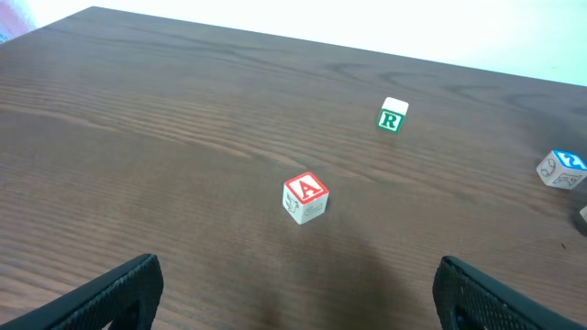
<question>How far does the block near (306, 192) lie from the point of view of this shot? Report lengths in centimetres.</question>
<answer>26.2 centimetres.</answer>
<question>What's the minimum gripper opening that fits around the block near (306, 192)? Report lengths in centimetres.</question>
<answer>4.1 centimetres.</answer>
